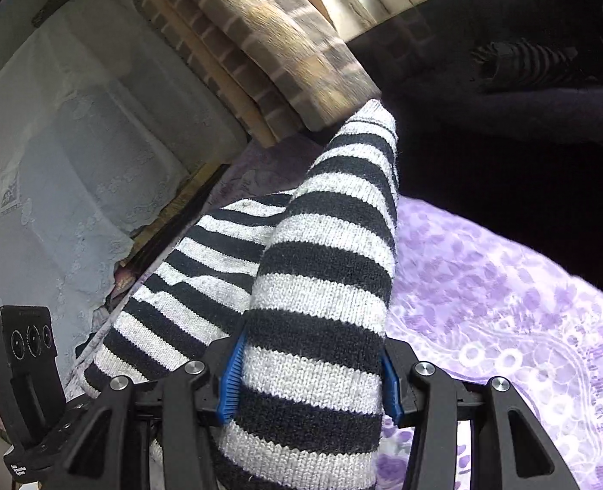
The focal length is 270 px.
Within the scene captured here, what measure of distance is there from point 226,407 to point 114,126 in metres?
0.777

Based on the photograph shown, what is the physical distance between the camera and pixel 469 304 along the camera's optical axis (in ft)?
0.400

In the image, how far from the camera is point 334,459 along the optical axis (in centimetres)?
5.9

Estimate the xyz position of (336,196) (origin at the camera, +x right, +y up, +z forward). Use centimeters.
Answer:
(1.5, 2.2, 11.6)

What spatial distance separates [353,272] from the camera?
9.3 cm

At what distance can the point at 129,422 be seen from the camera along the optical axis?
0.174 ft

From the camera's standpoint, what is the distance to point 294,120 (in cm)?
35.0

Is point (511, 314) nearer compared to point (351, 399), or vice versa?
point (351, 399)

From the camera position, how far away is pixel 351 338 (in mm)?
80

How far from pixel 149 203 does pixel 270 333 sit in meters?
0.690

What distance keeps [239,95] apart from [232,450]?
0.420 metres

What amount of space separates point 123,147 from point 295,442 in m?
0.769

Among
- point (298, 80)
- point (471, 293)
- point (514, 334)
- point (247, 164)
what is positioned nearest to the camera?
point (514, 334)

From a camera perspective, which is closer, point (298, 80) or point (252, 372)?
point (252, 372)

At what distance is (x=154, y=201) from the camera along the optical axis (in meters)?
0.634

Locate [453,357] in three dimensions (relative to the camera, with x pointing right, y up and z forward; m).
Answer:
(0.077, -0.057, 0.110)

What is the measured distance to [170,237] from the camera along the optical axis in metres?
0.684
